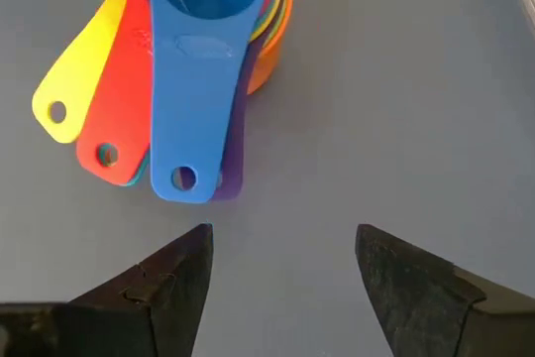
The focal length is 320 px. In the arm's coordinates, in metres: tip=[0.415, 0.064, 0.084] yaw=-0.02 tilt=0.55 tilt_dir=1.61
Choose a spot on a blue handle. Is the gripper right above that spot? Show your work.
Blue handle: at (199, 50)
Spot straight below the gripper: (279, 241)
Offset right in the picture ≈ -0.035 m
Offset up in the picture ≈ 0.080 m
Picture right, in the arm's axes = (cos(yaw), sin(yaw)) = (cos(-0.02), sin(-0.02)) = (1.000, -0.020)
Picture up, in the arm's axes = (-sin(yaw), cos(yaw)) = (0.020, 1.000)
Move = offset right · picture right + offset up · picture up = -0.035 · (1.000, -0.020) + 0.080 · (0.020, 1.000) = (-0.033, 0.081) m
New position = tip + move = (0.415, 0.064) + (-0.033, 0.081) = (0.382, 0.145) m
Length of the move = √((-0.033)² + 0.081²) = 0.087 m
Lined up (within 0.02 m)? 0.087 ≥ 0.02, so no
